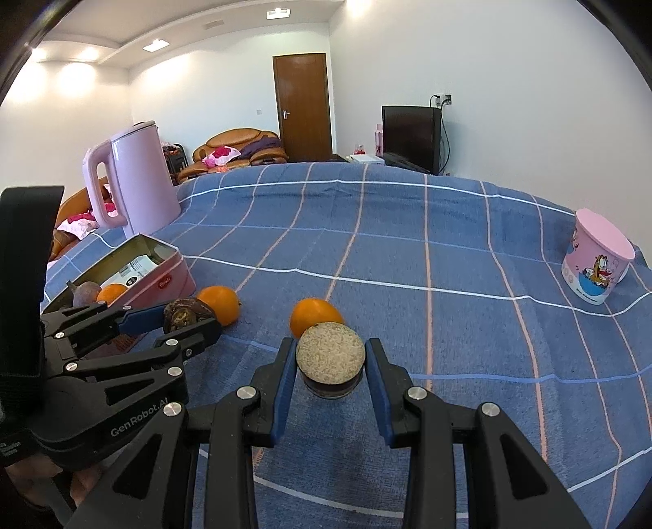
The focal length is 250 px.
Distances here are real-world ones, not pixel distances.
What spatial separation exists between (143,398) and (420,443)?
0.099m

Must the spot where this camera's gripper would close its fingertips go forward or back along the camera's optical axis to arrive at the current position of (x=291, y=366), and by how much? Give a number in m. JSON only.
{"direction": "back", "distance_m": 0.028}

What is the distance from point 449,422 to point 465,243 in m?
0.275

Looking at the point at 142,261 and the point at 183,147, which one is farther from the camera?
the point at 183,147

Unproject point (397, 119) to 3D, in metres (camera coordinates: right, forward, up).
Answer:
(0.514, 1.543, 1.198)

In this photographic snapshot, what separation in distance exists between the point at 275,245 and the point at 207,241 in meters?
0.114

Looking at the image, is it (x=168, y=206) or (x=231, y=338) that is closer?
(x=231, y=338)

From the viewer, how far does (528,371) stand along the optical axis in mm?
131

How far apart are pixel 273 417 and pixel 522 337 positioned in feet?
0.648

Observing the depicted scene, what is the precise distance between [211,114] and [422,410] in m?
4.531

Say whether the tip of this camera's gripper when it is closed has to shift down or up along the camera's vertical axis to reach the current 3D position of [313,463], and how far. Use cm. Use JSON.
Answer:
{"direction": "down", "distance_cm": 6.6}

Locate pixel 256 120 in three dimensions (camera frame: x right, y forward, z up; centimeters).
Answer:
(-119.1, 338.3, 262.8)

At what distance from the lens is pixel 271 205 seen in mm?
371

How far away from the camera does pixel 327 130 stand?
380.3cm

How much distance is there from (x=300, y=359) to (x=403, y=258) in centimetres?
18.4

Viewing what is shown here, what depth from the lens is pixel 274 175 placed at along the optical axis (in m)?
0.385

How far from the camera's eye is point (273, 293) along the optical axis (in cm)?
22.9

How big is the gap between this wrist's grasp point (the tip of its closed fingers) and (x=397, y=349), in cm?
6.6

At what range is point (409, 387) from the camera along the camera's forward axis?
0.080 metres

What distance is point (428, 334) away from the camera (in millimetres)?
179

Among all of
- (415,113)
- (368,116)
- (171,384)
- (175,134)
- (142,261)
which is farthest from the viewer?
(175,134)

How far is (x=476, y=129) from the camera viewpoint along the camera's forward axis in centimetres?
102.6

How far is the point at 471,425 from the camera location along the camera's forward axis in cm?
6.0

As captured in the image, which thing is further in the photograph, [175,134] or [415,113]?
[175,134]

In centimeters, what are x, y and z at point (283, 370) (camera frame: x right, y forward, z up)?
(-1.8, 9.2, -3.5)

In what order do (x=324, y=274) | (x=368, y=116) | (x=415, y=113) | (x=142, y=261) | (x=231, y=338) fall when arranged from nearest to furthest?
1. (x=231, y=338)
2. (x=324, y=274)
3. (x=142, y=261)
4. (x=415, y=113)
5. (x=368, y=116)

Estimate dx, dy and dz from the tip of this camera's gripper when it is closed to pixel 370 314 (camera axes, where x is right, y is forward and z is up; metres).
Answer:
(0.033, 0.072, 0.008)
